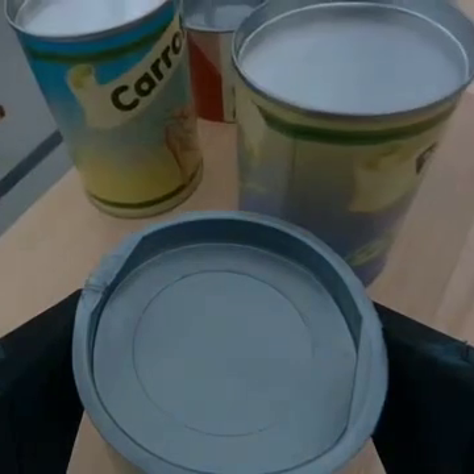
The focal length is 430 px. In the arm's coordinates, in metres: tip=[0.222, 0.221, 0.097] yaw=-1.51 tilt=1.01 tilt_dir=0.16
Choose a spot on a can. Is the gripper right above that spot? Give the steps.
Can: pixel (103, 45)
Where the gripper would land: (227, 316)
Offset right in the picture ≈ -0.035 m
Offset up in the picture ≈ 0.088 m
Picture right, in the arm's axes = (cos(yaw), sin(yaw)) = (cos(-1.51), sin(-1.51)) = (0.061, -0.998)
Picture up, in the arm's axes = (-sin(yaw), cos(yaw)) = (0.998, 0.061)
Move = offset right · picture right + offset up · picture up = -0.035 · (0.061, -0.998) + 0.088 · (0.998, 0.061) = (0.086, 0.040) m
Goal = tip + move = (0.222, 0.221) + (0.086, 0.040) = (0.308, 0.261) m
Distance to move = √(0.086² + 0.040²) = 0.095 m
Lined up (within 0.02 m)? 0.095 ≥ 0.02, so no
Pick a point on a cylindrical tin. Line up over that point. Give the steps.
Cylindrical tin: pixel (229, 350)
Where the gripper would land: (227, 316)
Offset right in the picture ≈ 0.001 m
Offset up in the picture ≈ -0.015 m
Picture right, in the arm's axes = (cos(yaw), sin(yaw)) = (cos(-1.51), sin(-1.51)) = (0.061, -0.998)
Picture up, in the arm's axes = (-sin(yaw), cos(yaw)) = (0.998, 0.061)
Move = offset right · picture right + offset up · picture up = 0.001 · (0.061, -0.998) + (-0.015) · (0.998, 0.061) = (-0.015, -0.002) m
Goal = tip + move = (0.222, 0.221) + (-0.015, -0.002) = (0.207, 0.219) m
Distance to move = √((-0.015)² + (-0.002)²) = 0.015 m
Lined up already (within 0.02 m)? 0.015 < 0.02, so yes
